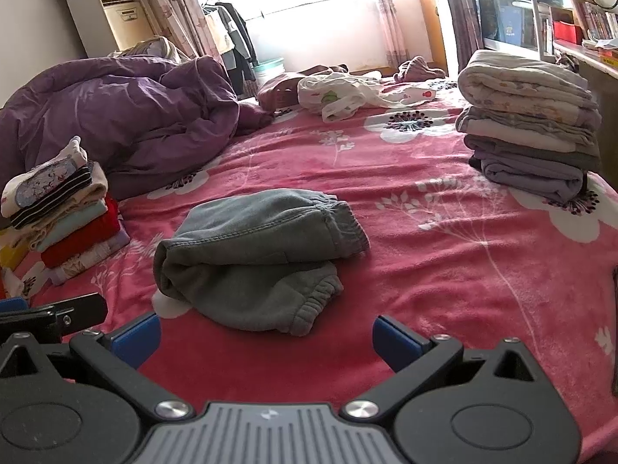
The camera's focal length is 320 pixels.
1. Camera-relative depth: does the dark grey cloth at pixel x=250, y=262 move closer or farther to get to the white plastic bag at pixel x=335, y=96?
Farther.
2. Is the dark grey cloth at pixel x=250, y=262 narrower than a width of 100 millimetres? Return a boolean.
False
3. Judging by the image, which way, down or up, should the white plastic bag at pixel x=335, y=96 go to reach the dark grey cloth at pixel x=250, y=262?
Down.
